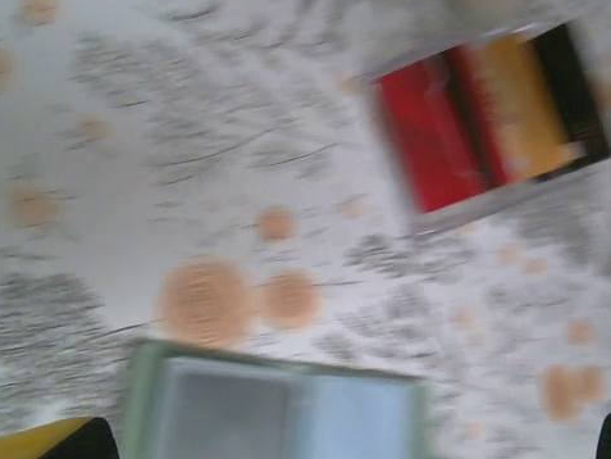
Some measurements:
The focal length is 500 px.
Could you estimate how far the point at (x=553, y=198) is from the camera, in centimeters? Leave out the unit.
38.5

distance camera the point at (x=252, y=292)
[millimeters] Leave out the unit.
237

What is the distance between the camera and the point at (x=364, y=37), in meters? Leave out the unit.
0.317

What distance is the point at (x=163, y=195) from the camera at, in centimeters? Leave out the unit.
22.7

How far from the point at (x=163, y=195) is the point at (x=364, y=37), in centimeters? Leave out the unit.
17.1

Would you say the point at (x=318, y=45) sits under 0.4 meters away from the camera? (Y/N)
Y

